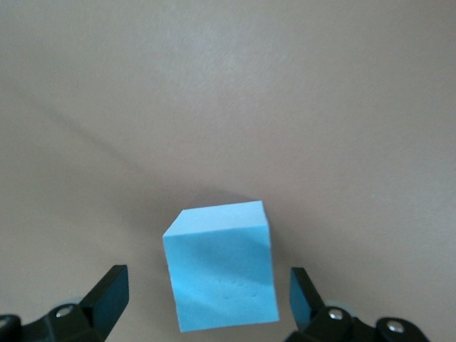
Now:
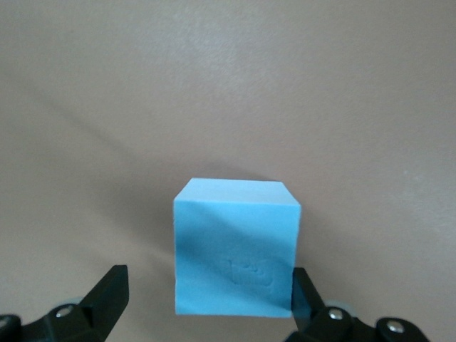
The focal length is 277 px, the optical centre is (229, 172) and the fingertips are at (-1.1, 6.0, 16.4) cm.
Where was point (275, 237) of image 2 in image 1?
[252, 254]
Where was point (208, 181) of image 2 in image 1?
[195, 211]
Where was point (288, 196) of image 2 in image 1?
[261, 216]
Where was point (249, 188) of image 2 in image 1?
[232, 212]
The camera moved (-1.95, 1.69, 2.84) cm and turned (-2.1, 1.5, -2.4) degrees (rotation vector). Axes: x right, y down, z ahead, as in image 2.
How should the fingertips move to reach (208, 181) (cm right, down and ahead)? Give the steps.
Match in image 1: (195, 211)
Lens distortion: small
Corrected for the turn = (195, 211) rotated by (2.1, -1.5, 2.4) degrees = (186, 199)
Parallax in x = 186 - 208 = -22 px
Pixels from centre = 186 - 229 = -43 px
Depth = (focal length * move right - pixels from centre * move ahead) / parallax = (277 * (-1.95) - (-43) * 2.84) / (-22) = (-540.15 - (-122.12)) / (-22) = -418.03 / (-22) = 19.0 cm
Right of the camera = (x - centre x) * depth / focal length = (208 - 229) * 19.0 / 277 = -1.4 cm
Down from the camera = (y - centre y) * depth / focal length = (181 - 172) * 19.0 / 277 = 0.6 cm
From the fingertips = (right, down, depth) - fingertips = (-1.4, 0.6, 19.0) - (-1.1, 6.0, 16.4) = (-0.3, -5.4, 2.6) cm
Between the fingers? no
